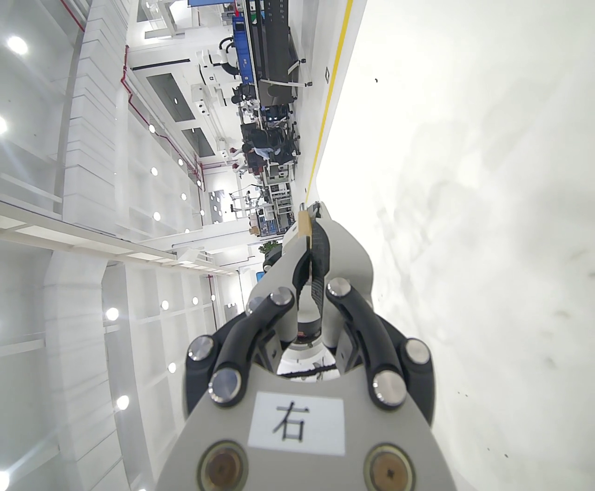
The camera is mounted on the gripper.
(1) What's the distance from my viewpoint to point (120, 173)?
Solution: 3.81 m
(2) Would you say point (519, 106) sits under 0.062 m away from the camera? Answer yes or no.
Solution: no
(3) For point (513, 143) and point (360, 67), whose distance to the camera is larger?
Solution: point (360, 67)
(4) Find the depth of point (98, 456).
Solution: 2.45 m
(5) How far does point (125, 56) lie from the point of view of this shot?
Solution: 3.99 m
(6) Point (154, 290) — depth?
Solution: 4.42 m
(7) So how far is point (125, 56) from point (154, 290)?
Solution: 4.58 m
